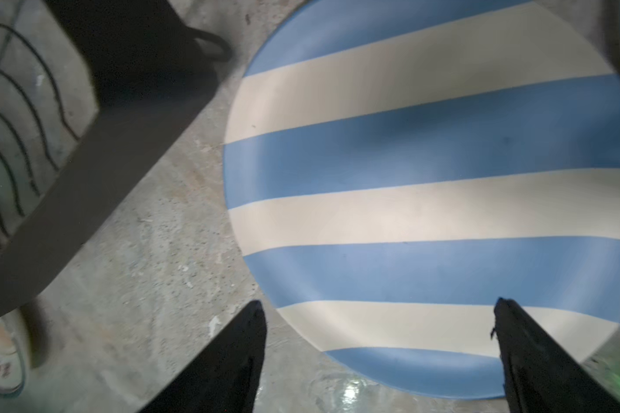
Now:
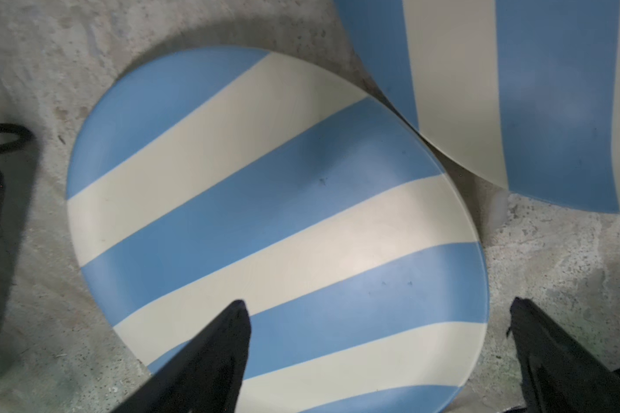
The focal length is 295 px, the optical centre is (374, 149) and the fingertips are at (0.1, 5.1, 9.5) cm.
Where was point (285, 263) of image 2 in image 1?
[425, 204]
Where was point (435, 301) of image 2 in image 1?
[565, 288]
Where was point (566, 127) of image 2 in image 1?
out of view
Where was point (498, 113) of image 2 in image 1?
out of view
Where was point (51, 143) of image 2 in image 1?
[237, 19]
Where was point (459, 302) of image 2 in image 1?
[595, 297]
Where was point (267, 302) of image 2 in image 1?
[388, 236]
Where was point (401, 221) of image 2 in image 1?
[572, 202]
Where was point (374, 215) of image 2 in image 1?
[546, 188]
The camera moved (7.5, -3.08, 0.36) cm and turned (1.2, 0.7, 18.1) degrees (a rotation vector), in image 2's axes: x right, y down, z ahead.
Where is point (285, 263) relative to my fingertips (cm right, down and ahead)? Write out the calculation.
In image 1: (425, 204)
Lens distortion: small
Without the rotation = (425, 204) rotated by (-1.2, -0.7, -18.1) degrees = (437, 192)
Disparity in x = 437 − 285 = 152 px
Pixels from centre = 437 − 374 = 63 px
Depth = (focal length × move right − pixels from centre × move ahead) / disparity = (295 × 7.5 − 63 × 0.36) / 152 = (2212.5 − 22.68) / 152 = 2189.82 / 152 = 14.4 cm
Right of the camera ≈ -4.4 cm
Down from the camera ≈ 5.2 cm
From the fingertips = (right, down, depth) − fingertips = (-4.4, 5.2, 14.4) − (0.1, 5.1, 9.5) = (-4.5, 0.1, 4.9) cm
Would the fingertips close on that exact spot? no
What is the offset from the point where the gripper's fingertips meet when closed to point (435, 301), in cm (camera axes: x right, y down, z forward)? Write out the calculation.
In image 1: (565, 288)
Lens distortion: small
Without the rotation = (565, 288) rotated by (-1.2, -0.7, -18.1) degrees = (596, 228)
Disparity in x = 596 − 435 = 161 px
Pixels from centre = 596 − 374 = 222 px
Depth = (focal length × move right − pixels from centre × move ahead) / disparity = (295 × 7.5 − 222 × 0.36) / 161 = (2212.5 − 79.92) / 161 = 2132.58 / 161 = 13.2 cm
Right of the camera ≈ 2.7 cm
Down from the camera ≈ 6.4 cm
From the fingertips = (right, down, depth) − fingertips = (2.7, 6.4, 13.2) − (0.1, 5.1, 9.5) = (2.6, 1.3, 3.7) cm
Would the fingertips close on that exact spot? no
